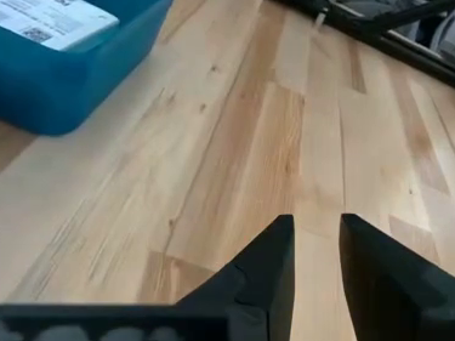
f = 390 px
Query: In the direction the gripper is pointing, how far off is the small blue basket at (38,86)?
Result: 125 millimetres.
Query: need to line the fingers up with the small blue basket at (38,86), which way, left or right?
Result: Left.
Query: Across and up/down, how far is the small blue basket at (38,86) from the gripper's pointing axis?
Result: 150 millimetres left and 21 millimetres up.
